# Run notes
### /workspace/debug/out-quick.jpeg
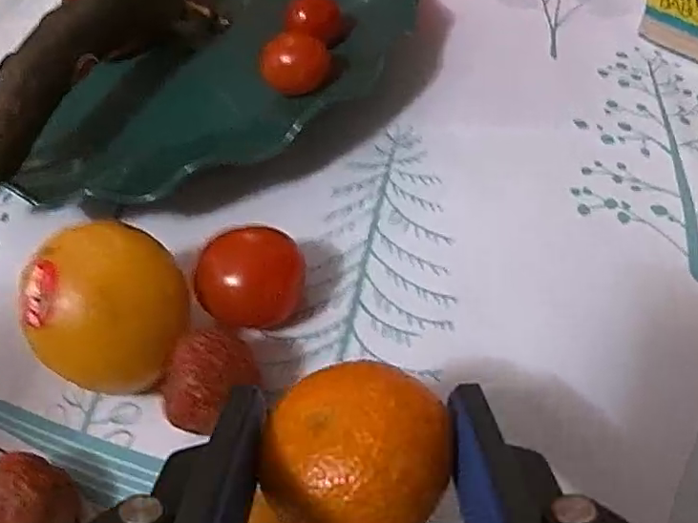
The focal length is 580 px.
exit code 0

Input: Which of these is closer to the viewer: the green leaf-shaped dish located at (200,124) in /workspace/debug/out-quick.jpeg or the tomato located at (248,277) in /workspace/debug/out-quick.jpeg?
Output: tomato
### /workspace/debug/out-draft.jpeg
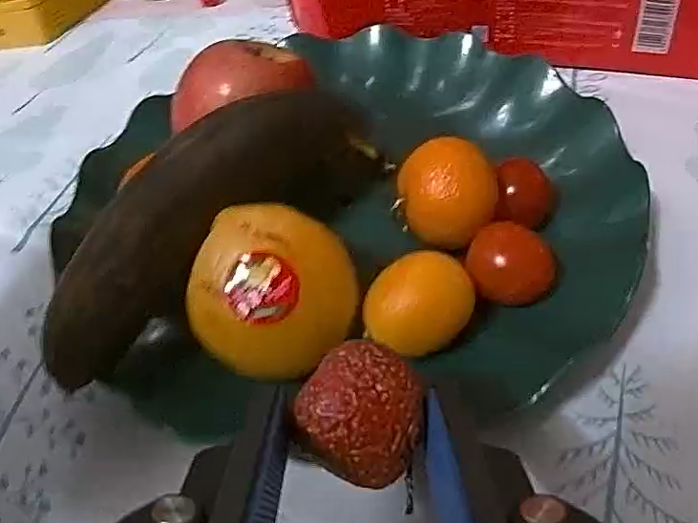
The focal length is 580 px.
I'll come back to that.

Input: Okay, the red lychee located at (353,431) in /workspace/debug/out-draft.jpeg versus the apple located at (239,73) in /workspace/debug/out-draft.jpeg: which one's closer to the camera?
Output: red lychee
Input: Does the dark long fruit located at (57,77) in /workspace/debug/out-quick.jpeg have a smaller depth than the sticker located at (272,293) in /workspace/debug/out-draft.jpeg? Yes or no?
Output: No
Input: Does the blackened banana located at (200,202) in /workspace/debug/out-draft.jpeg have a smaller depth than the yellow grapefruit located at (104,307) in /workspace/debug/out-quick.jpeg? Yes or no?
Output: No
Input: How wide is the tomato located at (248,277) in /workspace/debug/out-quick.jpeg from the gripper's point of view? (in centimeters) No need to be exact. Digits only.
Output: 4
